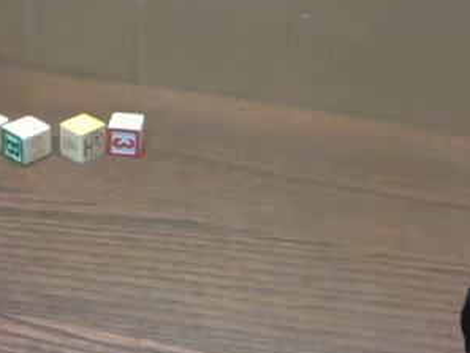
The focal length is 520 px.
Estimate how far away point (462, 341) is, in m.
0.324
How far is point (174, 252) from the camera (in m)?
0.373
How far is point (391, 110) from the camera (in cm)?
61.0
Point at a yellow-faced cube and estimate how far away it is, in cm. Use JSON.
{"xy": [84, 130], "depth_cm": 45.8}
